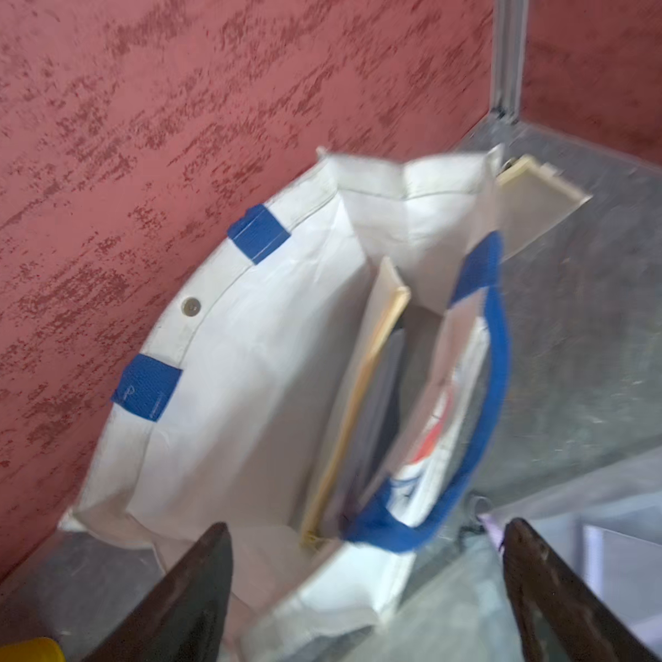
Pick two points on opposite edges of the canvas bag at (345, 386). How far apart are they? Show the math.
True size ≈ 27.7 cm
Edge pixels: (182, 286), (475, 466)
Apparent size = √((475 - 182)² + (466 - 286)²) = 344 px
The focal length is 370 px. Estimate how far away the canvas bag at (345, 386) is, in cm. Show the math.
Distance from the camera = focal length · true size / apparent size = 370 · 27.7 / 344 = 29.8 cm
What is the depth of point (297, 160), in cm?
43.9
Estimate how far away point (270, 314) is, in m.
0.348
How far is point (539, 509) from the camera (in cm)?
35.3
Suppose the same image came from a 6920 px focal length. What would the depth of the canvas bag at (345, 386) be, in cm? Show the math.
Distance from the camera = focal length · true size / apparent size = 6920 · 27.7 / 344 = 557.2 cm
